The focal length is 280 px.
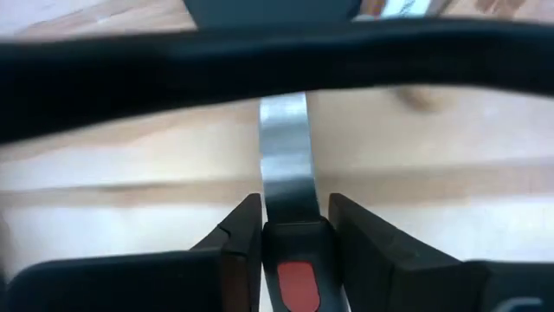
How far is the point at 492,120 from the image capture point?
9.9 cm

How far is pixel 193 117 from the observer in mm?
120

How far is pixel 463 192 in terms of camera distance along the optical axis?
108mm

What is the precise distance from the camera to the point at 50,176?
0.476 ft

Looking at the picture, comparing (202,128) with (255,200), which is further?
(202,128)

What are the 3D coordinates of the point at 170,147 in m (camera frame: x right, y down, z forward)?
(-0.049, -0.005, 0.127)

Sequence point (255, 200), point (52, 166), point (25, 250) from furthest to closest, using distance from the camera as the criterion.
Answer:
point (25, 250), point (52, 166), point (255, 200)

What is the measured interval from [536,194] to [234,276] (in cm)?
11.8

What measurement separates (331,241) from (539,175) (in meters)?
0.083

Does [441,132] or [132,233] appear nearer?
[441,132]

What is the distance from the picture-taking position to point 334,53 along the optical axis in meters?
0.084

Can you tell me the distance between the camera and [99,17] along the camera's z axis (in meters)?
0.116

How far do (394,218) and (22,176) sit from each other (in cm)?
18.9

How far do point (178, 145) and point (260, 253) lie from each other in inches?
3.03

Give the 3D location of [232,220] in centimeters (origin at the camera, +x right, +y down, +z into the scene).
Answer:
(-1.3, 1.8, 8.1)

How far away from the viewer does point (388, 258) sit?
2.38 inches

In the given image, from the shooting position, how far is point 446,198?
0.360ft
